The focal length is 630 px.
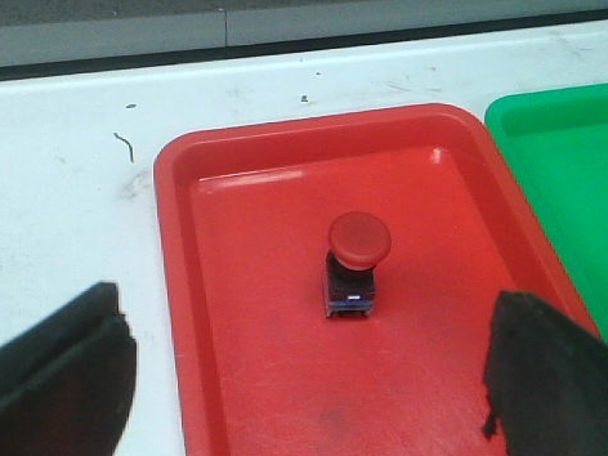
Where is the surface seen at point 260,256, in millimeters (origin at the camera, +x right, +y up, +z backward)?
(-31, -20, -450)

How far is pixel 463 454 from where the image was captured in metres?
0.382

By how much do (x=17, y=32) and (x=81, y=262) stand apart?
0.202 metres

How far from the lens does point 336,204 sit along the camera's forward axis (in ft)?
1.579

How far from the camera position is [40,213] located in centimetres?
46.2

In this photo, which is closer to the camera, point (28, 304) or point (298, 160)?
point (28, 304)

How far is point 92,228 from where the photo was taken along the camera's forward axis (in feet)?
1.502

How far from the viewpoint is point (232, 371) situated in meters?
0.402

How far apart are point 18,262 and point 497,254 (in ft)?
1.103

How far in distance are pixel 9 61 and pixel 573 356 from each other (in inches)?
21.51

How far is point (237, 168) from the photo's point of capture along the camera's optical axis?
19.25 inches

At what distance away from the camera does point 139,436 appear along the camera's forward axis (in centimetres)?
37.8

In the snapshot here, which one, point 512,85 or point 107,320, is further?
point 512,85

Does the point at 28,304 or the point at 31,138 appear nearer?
the point at 28,304

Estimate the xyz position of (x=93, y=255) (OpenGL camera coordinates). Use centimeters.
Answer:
(-14.6, -1.9, -44.5)

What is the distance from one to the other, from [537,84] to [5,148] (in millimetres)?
462

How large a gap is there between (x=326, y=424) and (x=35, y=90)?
0.363 metres

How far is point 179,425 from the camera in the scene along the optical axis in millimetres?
382

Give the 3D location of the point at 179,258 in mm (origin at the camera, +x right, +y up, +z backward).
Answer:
(-81, -20, -417)

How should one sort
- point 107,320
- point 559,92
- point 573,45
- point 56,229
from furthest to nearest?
point 573,45 > point 559,92 > point 56,229 > point 107,320

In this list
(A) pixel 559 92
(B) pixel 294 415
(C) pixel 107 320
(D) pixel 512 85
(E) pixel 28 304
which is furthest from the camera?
(D) pixel 512 85

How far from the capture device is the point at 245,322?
16.56 inches
